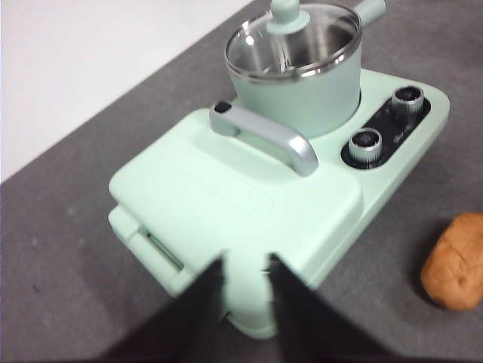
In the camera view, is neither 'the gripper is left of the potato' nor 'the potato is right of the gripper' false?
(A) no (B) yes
B

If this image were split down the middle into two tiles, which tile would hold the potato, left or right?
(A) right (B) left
A

